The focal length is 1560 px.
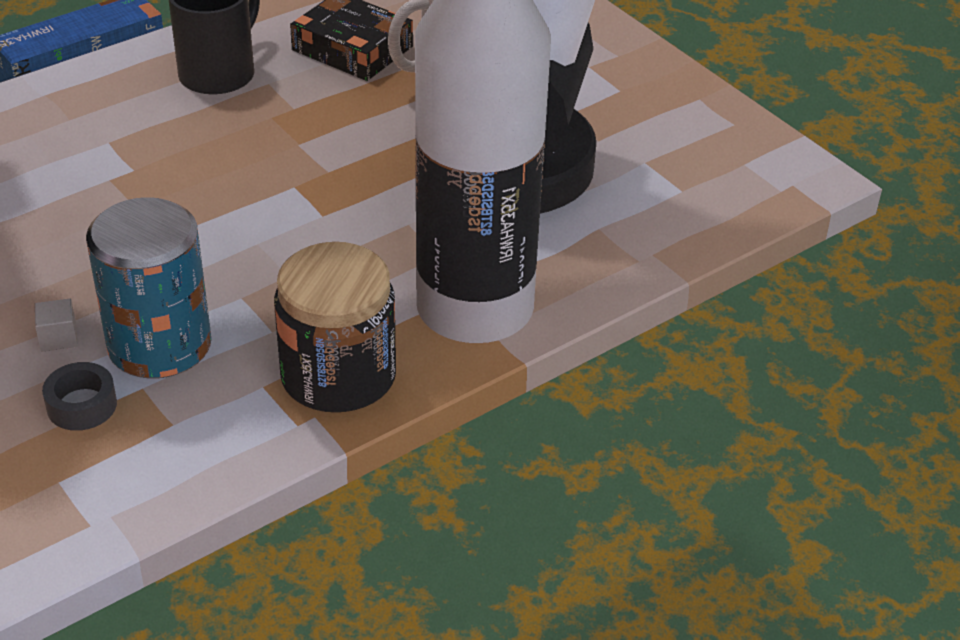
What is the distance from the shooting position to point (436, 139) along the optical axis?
3.362ft

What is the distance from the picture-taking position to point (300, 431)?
1065 mm

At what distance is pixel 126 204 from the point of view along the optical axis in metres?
1.067

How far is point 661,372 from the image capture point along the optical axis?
2.364 metres

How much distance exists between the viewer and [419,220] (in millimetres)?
1092

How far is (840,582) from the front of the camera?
6.818ft

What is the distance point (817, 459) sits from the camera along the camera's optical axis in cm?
224.0

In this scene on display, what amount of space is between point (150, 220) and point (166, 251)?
36mm

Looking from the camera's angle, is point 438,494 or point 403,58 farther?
point 438,494

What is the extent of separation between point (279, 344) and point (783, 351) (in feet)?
4.831

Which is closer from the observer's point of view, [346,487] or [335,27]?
[335,27]

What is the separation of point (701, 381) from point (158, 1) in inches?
56.32

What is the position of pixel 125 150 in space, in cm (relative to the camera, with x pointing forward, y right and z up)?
(129.5, -29.4, 14.1)

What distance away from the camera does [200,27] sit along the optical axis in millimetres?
1312

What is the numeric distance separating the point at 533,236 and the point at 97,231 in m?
0.298

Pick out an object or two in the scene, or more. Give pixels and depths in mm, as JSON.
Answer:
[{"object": "can", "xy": [150, 286], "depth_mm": 1037}, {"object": "box", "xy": [348, 36], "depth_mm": 1377}]

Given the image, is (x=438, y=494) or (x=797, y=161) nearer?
(x=797, y=161)

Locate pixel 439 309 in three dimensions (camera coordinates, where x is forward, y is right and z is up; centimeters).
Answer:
(112.3, -2.9, 0.8)
